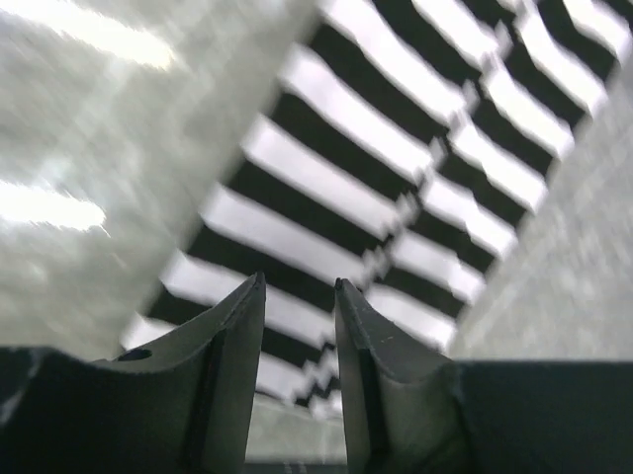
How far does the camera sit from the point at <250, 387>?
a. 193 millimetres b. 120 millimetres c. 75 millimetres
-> b.
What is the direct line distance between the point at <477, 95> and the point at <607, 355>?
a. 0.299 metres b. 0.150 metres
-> a.
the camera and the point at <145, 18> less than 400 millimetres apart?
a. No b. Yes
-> b.
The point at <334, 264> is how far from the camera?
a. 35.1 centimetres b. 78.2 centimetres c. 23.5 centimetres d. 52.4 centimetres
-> c.
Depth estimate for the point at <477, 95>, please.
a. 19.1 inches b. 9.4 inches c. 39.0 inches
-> b.
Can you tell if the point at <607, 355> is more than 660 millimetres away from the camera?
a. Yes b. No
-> b.
